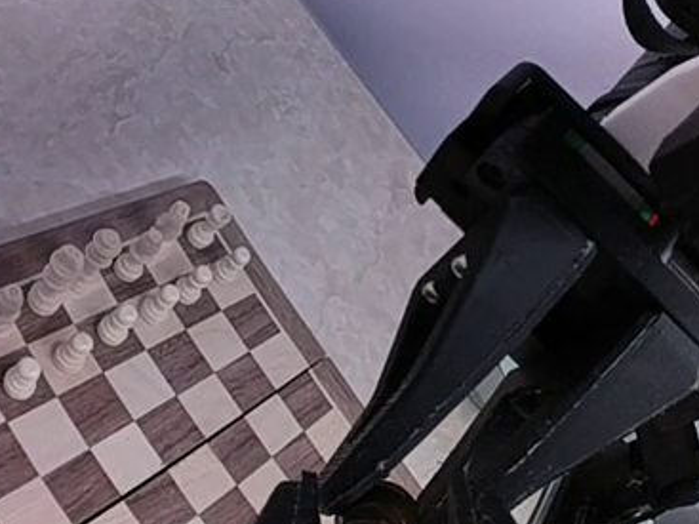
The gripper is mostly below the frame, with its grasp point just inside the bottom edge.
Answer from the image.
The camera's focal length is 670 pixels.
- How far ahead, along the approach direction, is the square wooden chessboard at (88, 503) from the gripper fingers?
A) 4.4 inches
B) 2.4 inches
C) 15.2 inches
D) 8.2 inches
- A)
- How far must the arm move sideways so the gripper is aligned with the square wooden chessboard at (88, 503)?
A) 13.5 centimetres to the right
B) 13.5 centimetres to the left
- B)
